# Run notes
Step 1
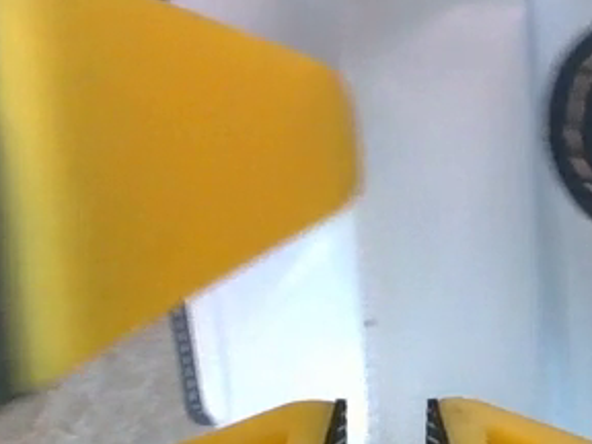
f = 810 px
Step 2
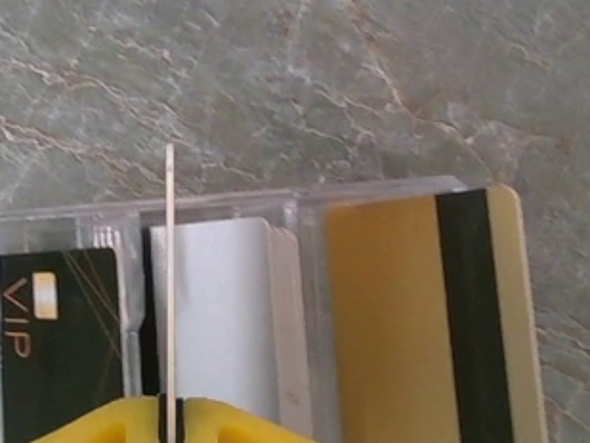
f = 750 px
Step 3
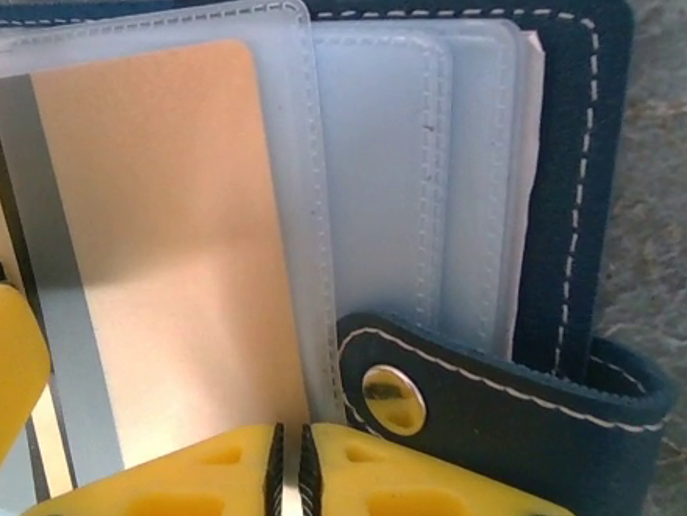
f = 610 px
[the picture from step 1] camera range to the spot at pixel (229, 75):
0.076 m
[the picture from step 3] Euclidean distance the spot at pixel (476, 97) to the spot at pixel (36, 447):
0.098 m
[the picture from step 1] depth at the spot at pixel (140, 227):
0.069 m
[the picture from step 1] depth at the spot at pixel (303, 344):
0.165 m
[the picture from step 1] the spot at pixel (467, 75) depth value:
0.119 m
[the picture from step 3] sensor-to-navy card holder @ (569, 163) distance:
0.071 m
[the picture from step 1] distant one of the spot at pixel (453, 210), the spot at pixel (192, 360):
the spot at pixel (192, 360)
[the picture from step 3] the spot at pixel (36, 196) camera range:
0.091 m
